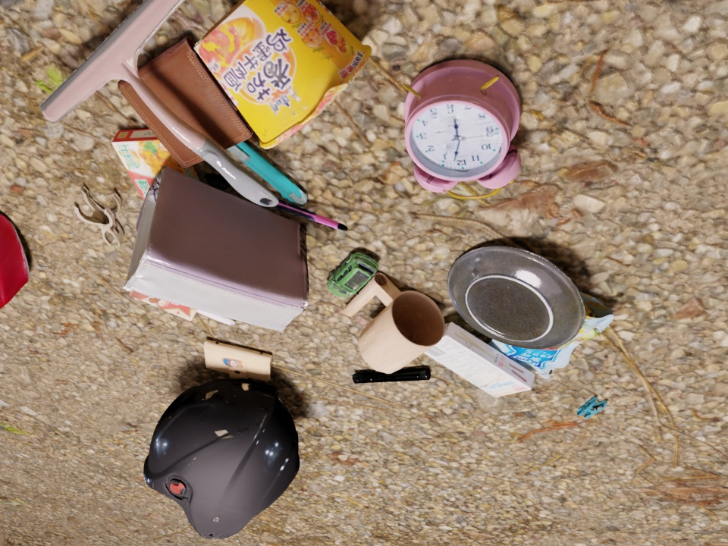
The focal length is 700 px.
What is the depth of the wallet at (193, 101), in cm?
75.6
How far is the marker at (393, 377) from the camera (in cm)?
111.2
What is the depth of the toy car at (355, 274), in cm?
93.2
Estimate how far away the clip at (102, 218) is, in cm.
94.6
